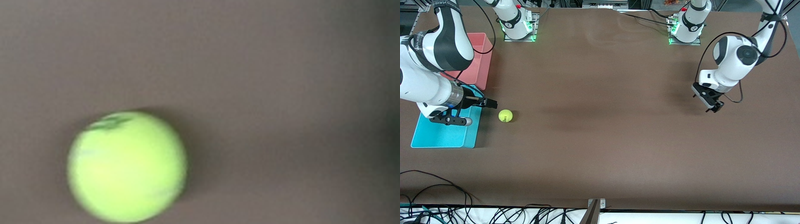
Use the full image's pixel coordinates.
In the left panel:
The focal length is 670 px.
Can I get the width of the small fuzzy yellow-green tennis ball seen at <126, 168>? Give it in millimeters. 72
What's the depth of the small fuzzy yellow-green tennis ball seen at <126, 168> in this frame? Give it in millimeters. 388
